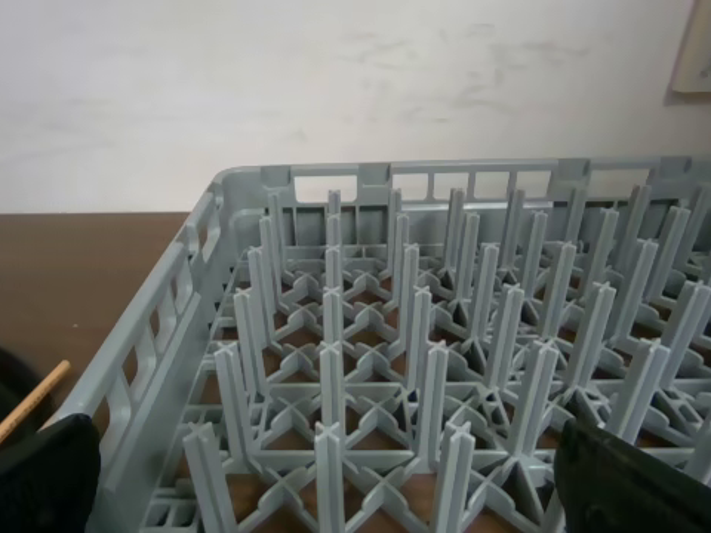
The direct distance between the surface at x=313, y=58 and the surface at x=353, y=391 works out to 394 mm.
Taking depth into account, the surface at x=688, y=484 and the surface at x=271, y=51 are 563 mm apart.
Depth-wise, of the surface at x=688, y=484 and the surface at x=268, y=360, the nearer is the surface at x=688, y=484.
